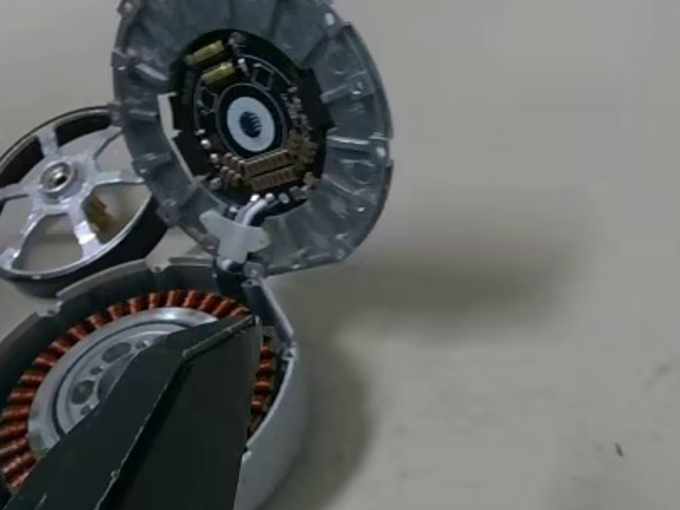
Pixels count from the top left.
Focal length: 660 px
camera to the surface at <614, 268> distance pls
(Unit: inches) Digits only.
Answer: 9
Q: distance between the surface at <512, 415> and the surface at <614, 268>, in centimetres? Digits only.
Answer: 7
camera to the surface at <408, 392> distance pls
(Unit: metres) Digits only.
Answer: 0.20
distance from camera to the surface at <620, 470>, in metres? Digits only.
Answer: 0.17
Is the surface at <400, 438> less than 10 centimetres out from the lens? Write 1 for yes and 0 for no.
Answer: 0
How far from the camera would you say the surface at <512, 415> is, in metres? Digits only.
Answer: 0.19
